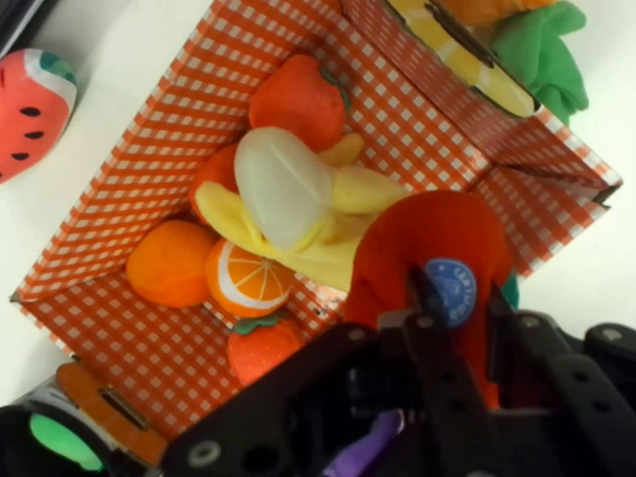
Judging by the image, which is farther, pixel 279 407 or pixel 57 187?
pixel 57 187

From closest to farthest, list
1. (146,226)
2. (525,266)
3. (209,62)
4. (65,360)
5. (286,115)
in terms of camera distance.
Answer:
1. (525,266)
2. (209,62)
3. (286,115)
4. (146,226)
5. (65,360)

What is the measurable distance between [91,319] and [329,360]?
240 mm

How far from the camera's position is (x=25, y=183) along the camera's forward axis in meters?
0.39

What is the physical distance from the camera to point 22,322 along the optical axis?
0.43 metres

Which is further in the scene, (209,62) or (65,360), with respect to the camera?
(65,360)

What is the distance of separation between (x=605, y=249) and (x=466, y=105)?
136mm

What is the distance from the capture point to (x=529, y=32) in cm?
22.6

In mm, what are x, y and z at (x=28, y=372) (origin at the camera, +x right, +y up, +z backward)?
(-249, -116, -442)

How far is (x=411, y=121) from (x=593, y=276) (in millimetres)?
151

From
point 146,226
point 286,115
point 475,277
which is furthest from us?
point 146,226

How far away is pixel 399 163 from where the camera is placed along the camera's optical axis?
302 millimetres

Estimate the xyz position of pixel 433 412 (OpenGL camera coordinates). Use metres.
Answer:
(0.021, -0.031, -0.085)

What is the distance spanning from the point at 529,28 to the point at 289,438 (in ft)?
0.72

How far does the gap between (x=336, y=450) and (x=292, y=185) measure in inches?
6.08

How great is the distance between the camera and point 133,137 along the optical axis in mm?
240

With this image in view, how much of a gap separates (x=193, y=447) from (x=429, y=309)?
73 millimetres

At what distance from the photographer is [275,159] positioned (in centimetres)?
24.1

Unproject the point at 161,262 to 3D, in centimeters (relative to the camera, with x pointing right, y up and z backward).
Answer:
(-9.6, -1.5, -31.0)

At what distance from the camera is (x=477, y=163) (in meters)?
0.29

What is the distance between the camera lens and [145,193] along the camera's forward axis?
0.29 meters

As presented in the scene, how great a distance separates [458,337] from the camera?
147mm

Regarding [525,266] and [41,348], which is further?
[41,348]
